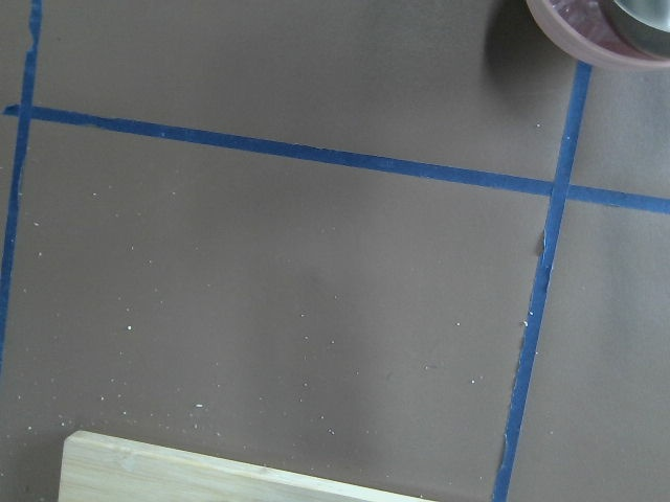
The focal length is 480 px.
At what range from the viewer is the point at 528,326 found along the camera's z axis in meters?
0.342

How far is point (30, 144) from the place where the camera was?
0.374m

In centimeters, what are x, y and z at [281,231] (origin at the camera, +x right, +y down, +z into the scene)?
(-4.1, -1.3, 35.7)

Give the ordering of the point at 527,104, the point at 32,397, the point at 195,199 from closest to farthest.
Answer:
the point at 527,104 < the point at 195,199 < the point at 32,397

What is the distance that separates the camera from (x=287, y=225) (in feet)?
1.168

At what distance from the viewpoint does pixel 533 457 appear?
1.141 ft

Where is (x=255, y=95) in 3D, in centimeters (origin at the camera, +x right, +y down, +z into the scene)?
(-5.9, -11.2, 35.2)

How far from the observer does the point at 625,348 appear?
33.7 cm

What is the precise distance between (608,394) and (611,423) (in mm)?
21

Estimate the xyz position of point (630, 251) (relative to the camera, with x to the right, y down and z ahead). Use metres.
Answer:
(0.202, 0.001, 0.332)

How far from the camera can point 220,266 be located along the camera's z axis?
14.32 inches

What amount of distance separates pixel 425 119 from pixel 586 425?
24.5 cm

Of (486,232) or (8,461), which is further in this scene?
(8,461)

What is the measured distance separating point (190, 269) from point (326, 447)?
0.169 meters

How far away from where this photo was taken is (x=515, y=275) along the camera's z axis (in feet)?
1.118

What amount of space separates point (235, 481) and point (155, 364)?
0.349 ft

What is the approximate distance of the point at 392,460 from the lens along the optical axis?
0.359 metres

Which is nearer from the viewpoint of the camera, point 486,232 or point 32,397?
point 486,232

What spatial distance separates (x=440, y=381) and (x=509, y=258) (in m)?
0.101

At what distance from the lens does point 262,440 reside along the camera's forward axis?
0.369 metres

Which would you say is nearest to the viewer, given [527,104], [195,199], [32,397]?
[527,104]

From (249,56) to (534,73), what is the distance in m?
0.200

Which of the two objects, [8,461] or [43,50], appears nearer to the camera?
[43,50]
